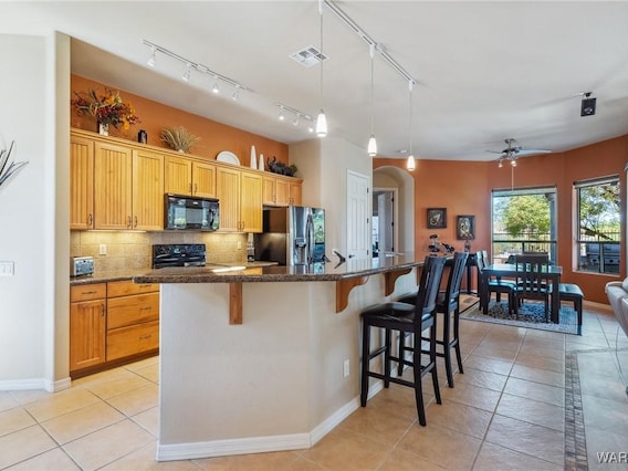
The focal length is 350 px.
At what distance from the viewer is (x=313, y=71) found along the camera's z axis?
11.0 feet

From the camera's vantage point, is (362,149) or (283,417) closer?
(283,417)

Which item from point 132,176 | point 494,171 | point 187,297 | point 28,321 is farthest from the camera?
point 494,171

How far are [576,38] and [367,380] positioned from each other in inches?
125

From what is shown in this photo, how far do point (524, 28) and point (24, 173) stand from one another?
13.7 ft

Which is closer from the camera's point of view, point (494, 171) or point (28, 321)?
point (28, 321)

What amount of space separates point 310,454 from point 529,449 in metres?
1.31

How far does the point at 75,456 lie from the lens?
1.98 m

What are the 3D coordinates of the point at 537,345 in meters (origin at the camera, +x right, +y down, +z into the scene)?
(2.59, 1.28, 4.09)

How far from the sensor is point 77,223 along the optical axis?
313 cm

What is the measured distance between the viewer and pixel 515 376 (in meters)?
3.20

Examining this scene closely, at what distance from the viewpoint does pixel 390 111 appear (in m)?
4.48

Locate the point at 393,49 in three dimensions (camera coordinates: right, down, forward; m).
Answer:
(0.67, -1.59, 2.98)

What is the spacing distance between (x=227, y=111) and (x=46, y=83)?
76.3 inches

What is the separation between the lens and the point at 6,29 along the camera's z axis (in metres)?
2.76

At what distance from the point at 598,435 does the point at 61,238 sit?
4151mm

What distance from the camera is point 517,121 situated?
492 cm

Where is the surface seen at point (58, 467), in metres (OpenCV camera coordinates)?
(-1.42, 1.28, 1.88)

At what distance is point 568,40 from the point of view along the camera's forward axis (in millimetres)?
2862

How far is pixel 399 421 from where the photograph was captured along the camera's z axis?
2.40 m

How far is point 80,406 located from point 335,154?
459cm

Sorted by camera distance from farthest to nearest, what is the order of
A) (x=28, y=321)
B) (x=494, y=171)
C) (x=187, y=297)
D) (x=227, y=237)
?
(x=494, y=171) > (x=227, y=237) > (x=28, y=321) > (x=187, y=297)

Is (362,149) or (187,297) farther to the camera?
(362,149)
